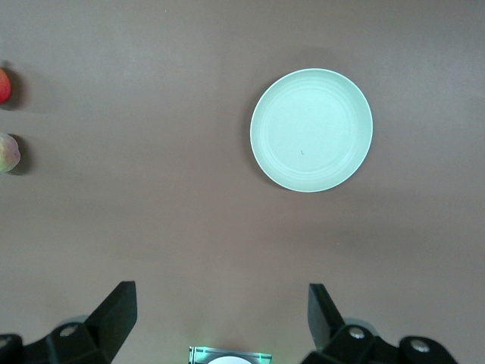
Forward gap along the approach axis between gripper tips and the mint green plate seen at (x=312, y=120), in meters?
Roughly 0.405 meters ahead of the tips.

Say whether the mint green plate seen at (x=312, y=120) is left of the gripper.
No

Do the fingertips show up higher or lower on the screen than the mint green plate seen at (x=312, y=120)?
The fingertips are lower in the image.

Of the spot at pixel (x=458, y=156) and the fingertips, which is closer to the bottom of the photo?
The fingertips are closer to the bottom edge than the spot at pixel (x=458, y=156).

